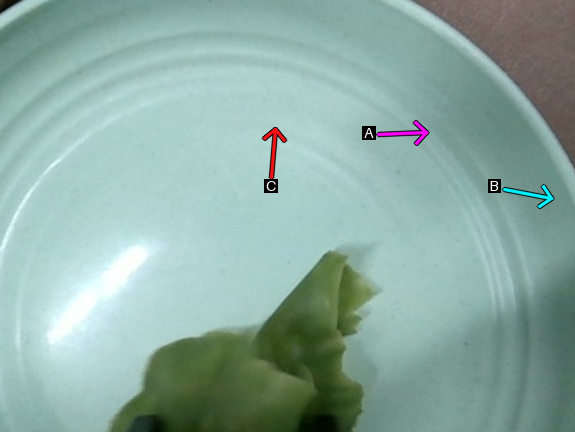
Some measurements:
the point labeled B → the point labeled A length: 4 cm
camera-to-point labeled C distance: 16 cm
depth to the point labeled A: 16 cm
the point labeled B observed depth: 14 cm
